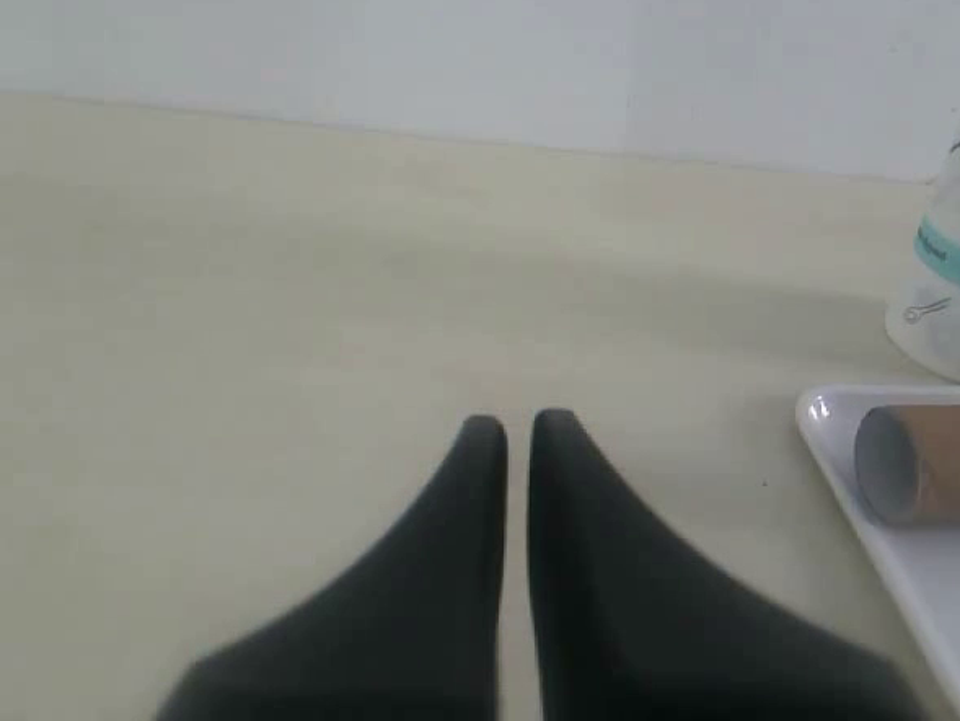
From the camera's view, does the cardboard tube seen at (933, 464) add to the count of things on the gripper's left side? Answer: no
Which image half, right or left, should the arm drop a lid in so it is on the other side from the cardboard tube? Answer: left
